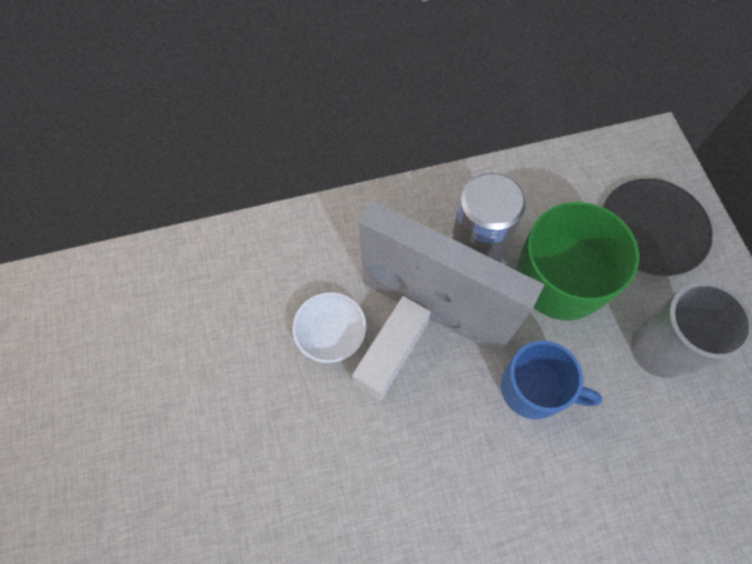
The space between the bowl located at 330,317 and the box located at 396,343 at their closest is 14 mm.
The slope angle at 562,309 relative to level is 87°.
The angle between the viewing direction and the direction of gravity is 22°.
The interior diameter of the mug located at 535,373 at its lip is 65 mm.
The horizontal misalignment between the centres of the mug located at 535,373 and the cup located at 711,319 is 154 mm.
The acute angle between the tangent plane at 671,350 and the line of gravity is 2°.
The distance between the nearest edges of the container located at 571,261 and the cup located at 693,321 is 37 mm.
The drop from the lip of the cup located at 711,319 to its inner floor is 105 mm.
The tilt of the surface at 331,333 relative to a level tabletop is 0°.
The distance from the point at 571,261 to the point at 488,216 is 166 mm.
